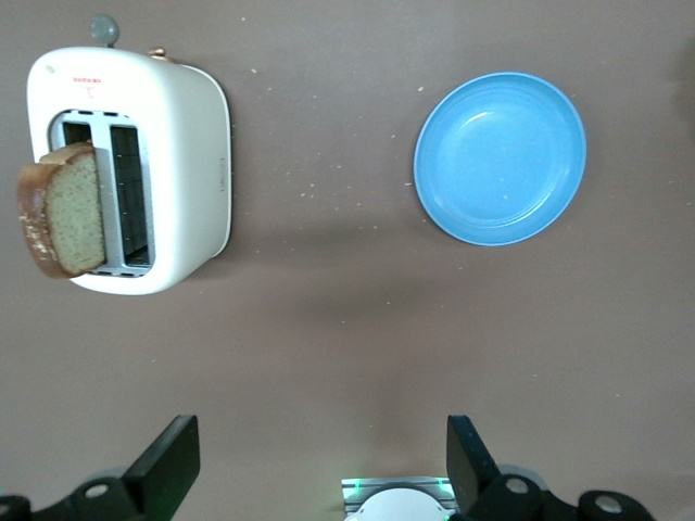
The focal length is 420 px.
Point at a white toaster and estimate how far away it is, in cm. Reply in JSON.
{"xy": [175, 163], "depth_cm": 37.4}
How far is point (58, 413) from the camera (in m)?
0.656
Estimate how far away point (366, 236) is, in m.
0.549
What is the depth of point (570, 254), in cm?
54.7
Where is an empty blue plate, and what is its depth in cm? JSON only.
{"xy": [500, 156], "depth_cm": 50.6}
